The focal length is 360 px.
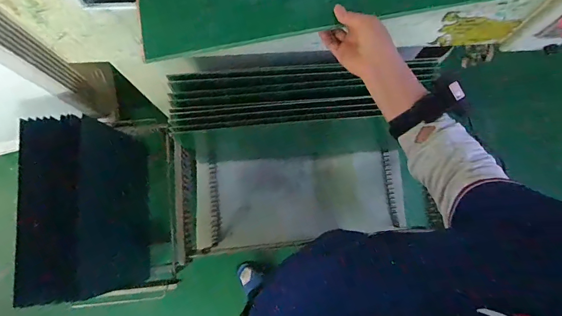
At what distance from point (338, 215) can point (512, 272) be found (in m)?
0.509

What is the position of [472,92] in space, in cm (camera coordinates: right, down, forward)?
(55.5, -19.0, 103.3)

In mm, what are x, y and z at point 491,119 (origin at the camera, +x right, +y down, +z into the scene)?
(632, -115, 1070)

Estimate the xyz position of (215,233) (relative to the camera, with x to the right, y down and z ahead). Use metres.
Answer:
(-0.184, 0.211, 1.000)

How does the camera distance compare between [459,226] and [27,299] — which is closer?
[459,226]

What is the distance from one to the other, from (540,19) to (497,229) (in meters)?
0.460

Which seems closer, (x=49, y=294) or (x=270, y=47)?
(x=270, y=47)

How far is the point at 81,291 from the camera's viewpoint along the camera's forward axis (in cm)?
109.1

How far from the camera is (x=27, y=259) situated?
3.434 feet

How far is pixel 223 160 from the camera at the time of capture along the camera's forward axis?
1002 mm

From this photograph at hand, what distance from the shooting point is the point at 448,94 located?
108.0cm

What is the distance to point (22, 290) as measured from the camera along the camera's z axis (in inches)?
40.34

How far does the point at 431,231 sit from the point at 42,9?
29.79 inches

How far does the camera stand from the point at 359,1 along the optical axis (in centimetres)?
64.8

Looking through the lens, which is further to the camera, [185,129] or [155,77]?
[155,77]

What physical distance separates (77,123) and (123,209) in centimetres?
32.9

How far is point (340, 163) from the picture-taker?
101.8cm

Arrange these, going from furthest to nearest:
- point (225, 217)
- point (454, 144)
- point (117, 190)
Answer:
point (117, 190) → point (225, 217) → point (454, 144)

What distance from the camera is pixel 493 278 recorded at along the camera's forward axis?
0.561 meters

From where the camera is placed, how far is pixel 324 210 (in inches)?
39.78

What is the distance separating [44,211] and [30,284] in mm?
208

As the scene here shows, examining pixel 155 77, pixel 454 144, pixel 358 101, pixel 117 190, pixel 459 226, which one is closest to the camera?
pixel 454 144

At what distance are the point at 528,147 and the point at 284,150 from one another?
2.349 feet
